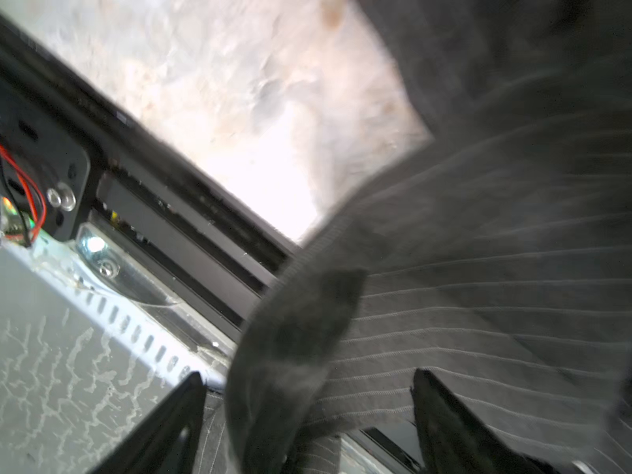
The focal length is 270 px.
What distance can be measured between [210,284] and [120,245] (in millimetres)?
67

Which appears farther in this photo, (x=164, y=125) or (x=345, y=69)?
(x=164, y=125)

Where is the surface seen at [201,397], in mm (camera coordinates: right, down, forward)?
(-39, 52, 91)

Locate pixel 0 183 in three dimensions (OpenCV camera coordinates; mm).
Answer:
(-199, -32, 160)

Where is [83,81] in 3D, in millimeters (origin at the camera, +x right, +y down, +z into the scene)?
(-135, -85, 148)

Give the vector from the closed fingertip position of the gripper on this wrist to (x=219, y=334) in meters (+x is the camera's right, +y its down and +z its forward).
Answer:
(-0.059, 0.011, 0.079)

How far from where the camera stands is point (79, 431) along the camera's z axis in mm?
243

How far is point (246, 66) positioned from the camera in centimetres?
12.9

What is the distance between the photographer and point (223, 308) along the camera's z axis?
0.558 ft

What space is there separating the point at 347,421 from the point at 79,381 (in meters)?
0.23

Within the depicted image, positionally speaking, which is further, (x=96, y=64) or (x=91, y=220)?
(x=91, y=220)

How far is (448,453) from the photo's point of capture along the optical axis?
72 mm

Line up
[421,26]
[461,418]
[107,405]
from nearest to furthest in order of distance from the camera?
[461,418] → [421,26] → [107,405]

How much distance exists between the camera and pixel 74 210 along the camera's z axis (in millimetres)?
161

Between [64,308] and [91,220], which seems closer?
[91,220]

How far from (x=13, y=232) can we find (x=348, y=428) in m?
0.25

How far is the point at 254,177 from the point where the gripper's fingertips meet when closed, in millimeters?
98

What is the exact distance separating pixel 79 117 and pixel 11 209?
7.7 cm

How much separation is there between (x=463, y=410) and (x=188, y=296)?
15.8cm

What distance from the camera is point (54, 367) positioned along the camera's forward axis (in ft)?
0.73

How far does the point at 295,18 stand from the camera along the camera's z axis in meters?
0.12

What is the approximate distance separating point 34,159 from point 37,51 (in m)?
0.06

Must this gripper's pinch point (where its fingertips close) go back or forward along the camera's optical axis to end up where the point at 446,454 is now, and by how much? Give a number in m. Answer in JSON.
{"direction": "back", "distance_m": 0.023}

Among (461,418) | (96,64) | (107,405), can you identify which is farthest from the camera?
(107,405)

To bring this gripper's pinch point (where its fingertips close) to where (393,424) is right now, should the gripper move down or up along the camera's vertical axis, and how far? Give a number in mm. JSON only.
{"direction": "down", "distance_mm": 57}

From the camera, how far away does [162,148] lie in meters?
0.15

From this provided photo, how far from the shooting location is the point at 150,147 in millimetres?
152
